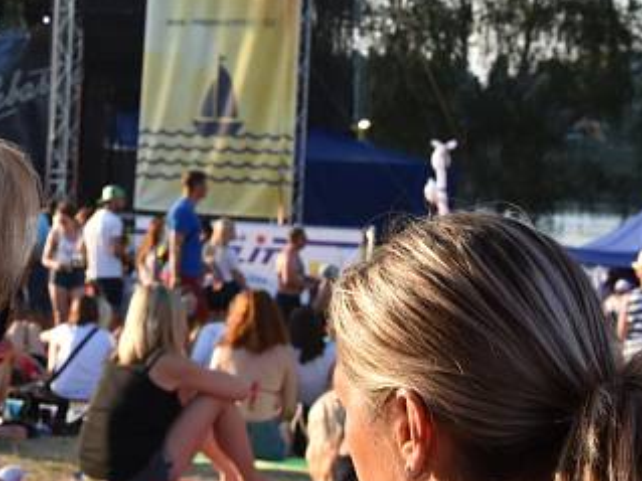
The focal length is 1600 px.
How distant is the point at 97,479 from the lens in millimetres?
6730

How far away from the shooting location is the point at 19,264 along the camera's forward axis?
1330mm

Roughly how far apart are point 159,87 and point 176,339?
31.3ft

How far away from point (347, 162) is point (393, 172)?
615 millimetres

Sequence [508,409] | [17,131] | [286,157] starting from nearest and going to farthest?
[508,409] < [286,157] < [17,131]

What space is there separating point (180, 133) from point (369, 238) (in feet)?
46.0

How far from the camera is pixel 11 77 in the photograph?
20.0 m

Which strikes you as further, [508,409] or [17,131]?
[17,131]

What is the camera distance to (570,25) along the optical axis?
29.6 metres

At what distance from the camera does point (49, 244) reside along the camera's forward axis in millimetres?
13469

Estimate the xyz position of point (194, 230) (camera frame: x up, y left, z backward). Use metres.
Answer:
(0.08, 0.96, -12.07)

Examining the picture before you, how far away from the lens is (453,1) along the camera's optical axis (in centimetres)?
2968

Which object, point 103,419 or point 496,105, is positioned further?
point 496,105

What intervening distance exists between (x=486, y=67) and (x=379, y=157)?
33.4 ft

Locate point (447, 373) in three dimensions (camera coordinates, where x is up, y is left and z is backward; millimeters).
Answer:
(-125, -118, -1535)

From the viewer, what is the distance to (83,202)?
19717 mm

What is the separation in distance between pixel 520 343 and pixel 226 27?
47.1 feet

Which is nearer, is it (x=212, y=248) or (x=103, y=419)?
(x=103, y=419)

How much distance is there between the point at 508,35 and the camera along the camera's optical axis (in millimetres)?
29827

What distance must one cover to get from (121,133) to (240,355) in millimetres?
12221

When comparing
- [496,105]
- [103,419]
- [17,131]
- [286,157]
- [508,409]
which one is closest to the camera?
[508,409]

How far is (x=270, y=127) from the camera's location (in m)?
15.4

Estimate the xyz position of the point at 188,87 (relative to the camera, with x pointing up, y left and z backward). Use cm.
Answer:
(152, 132, -1579)
